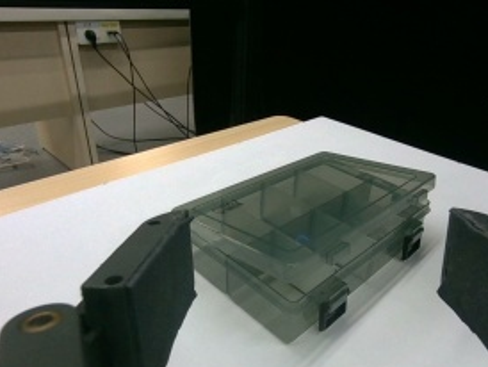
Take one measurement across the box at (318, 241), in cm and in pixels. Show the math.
Actual size ≈ 20.8 cm
Edges: (210, 282), (429, 200)
Size in the image = √((429 − 210)² + (282 − 200)²) = 234 px
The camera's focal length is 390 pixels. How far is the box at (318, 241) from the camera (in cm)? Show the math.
Depth = focal length × actual size / size in the image = 390 × 20.8 / 234 = 34.7 cm
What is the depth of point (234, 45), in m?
1.405
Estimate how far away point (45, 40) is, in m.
1.375
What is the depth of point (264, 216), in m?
0.376
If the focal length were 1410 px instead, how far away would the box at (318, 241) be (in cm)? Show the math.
Depth = focal length × actual size / size in the image = 1410 × 20.8 / 234 = 125.3 cm
